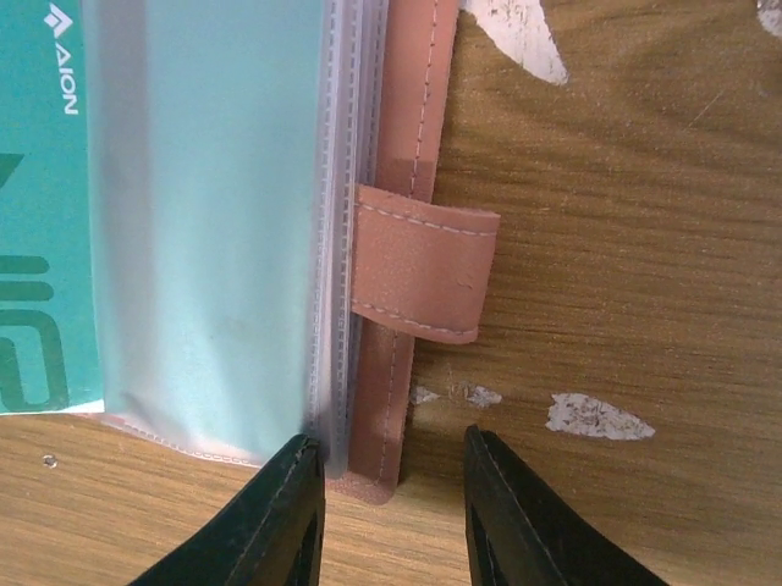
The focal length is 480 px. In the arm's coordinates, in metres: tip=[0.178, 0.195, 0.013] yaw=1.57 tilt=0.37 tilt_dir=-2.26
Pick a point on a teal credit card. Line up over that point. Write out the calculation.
Teal credit card: pixel (50, 369)
Going straight down, the gripper lands at: (398, 452)
Gap right in the image ≈ -0.072 m
Gap up in the image ≈ 0.017 m
Image right, in the arm's axes = (cos(yaw), sin(yaw)) = (cos(1.57), sin(1.57)) = (0.001, 1.000)
Image up, in the arm's axes = (-sin(yaw), cos(yaw)) = (-1.000, 0.001)
Move = gap right × image right + gap up × image up = -0.072 × (0.001, 1.000) + 0.017 × (-1.000, 0.001) = (-0.017, -0.072) m
New position = tip + move = (0.178, 0.195) + (-0.017, -0.072) = (0.161, 0.123) m
Length of the move = √((-0.017)² + (-0.072)²) = 0.074 m
Lined up to begin with (within 0.02 m)? 0.074 ≥ 0.02, so no
